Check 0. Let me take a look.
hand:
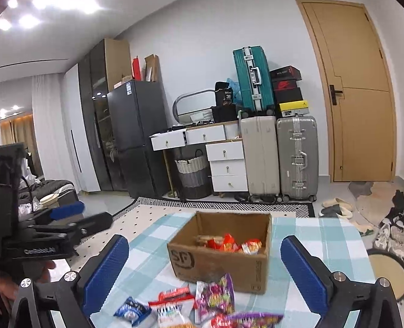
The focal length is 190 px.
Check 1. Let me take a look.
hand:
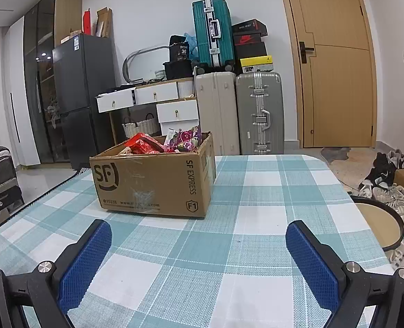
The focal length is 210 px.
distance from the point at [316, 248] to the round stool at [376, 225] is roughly 2 ft
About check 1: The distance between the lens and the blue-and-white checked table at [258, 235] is 1 ft.
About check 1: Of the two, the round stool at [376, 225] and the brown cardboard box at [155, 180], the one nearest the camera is the brown cardboard box.
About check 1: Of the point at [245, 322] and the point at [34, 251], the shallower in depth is the point at [245, 322].
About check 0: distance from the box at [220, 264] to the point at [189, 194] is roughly 7 ft
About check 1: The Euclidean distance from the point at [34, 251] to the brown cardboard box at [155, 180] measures 1 ft.
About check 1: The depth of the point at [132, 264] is 1 ft.
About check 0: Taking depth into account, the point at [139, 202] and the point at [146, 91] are 5 ft apart.
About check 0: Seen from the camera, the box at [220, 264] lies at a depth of 1 ft.
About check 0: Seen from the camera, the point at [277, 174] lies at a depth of 6 ft.
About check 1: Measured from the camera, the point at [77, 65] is 7 ft away.
